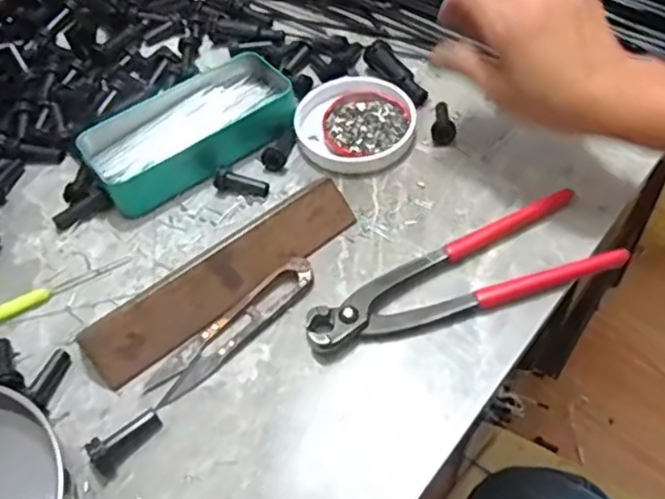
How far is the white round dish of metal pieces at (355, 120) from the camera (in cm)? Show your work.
Edges: (293, 122), (417, 122)
True span: about 9.4 cm
Span in the image = 417 - 293 = 124 px
Focal length: about 650 px
Distance = focal length * true span / span in the image = 650 * 9.4 / 124 = 49.3 cm
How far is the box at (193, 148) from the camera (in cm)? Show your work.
Edges: (100, 186), (290, 80)
True span: about 16.0 cm
Span in the image = sqrt((290 - 100)^2 + (186 - 80)^2) = 218 px
Distance = focal length * true span / span in the image = 650 * 16.0 / 218 = 47.7 cm
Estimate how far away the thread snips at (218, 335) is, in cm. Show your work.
Edges: (151, 407), (312, 272)
True span: about 12.5 cm
Span in the image = sqrt((312 - 151)^2 + (407 - 272)^2) = 210 px
Distance = focal length * true span / span in the image = 650 * 12.5 / 210 = 38.7 cm
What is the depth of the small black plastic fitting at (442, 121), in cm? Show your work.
Edges: (443, 102), (443, 147)
True span: about 3.3 cm
Span in the image = 147 - 102 = 45 px
Distance = focal length * true span / span in the image = 650 * 3.3 / 45 = 47.7 cm
